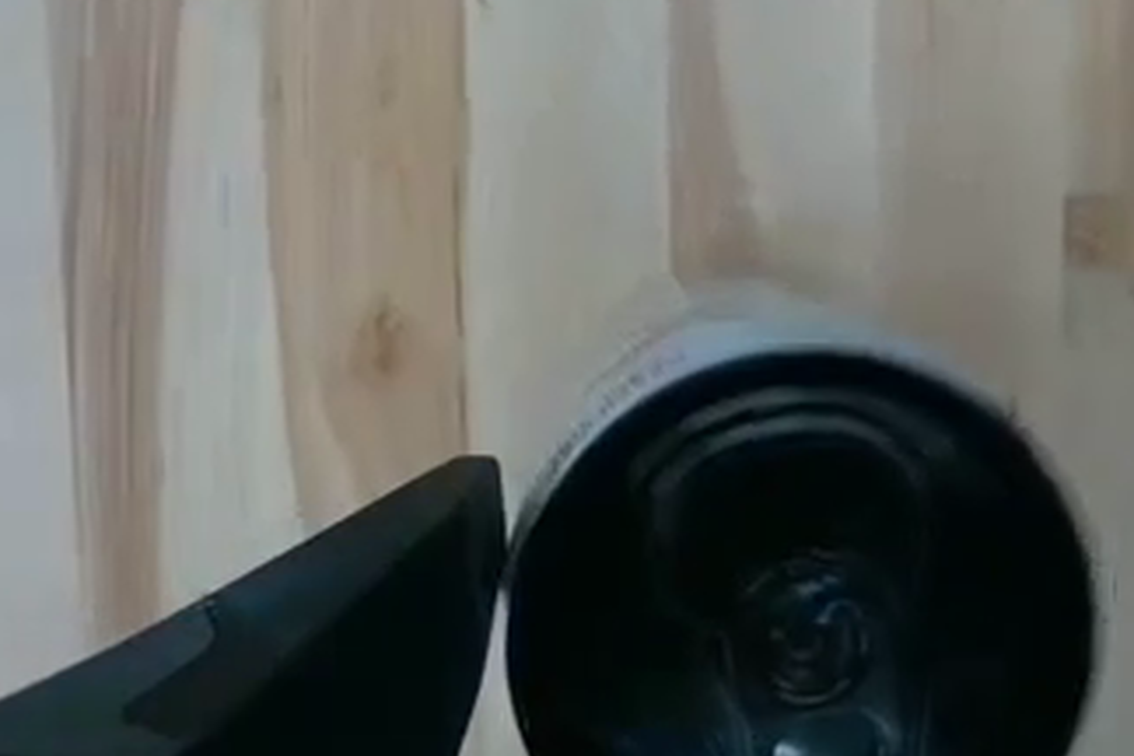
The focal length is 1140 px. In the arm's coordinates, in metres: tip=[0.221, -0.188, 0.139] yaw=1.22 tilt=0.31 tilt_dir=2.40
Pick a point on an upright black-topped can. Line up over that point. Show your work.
Upright black-topped can: at (796, 642)
Where the gripper would land: (838, 510)
Gap right in the picture ≈ -0.005 m
Gap up in the picture ≈ -0.012 m
Picture right, in the arm's axes = (cos(yaw), sin(yaw)) = (cos(1.22), sin(1.22)) = (0.344, 0.939)
Picture up, in the arm's axes = (-sin(yaw), cos(yaw)) = (-0.939, 0.344)
Move = gap right × picture right + gap up × picture up = -0.005 × (0.344, 0.939) + (-0.012) × (-0.939, 0.344) = (0.010, -0.009) m
Goal = tip + move = (0.221, -0.188) + (0.010, -0.009) = (0.231, -0.197) m
Distance to move = √(0.010² + (-0.009)²) = 0.013 m
Lined up before the move (within 0.02 m)? 0.013 < 0.02, so yes
